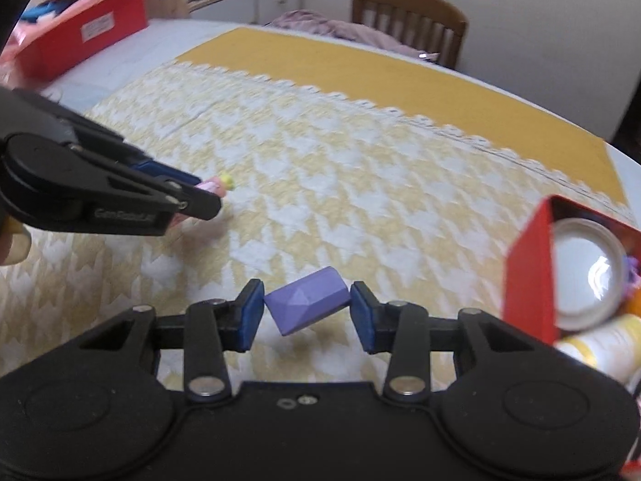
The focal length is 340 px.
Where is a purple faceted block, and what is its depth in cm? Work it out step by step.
Location: (305, 301)
Opposite edges: (272, 317), (345, 283)
Size in pixels = sqrt((345 - 272)^2 + (317 - 283)^2) = 81 px
Real size: about 3.4 cm
Depth = focal length * real size / size in pixels = 340 * 3.4 / 81 = 14.3 cm
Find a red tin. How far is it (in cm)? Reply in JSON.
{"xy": [527, 276], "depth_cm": 18.1}
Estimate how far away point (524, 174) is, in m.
0.305
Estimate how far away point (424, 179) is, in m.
0.292
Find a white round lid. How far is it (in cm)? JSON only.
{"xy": [587, 276], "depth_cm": 16.0}
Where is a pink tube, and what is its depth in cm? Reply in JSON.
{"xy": [214, 184], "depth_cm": 22.0}
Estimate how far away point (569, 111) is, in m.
0.917
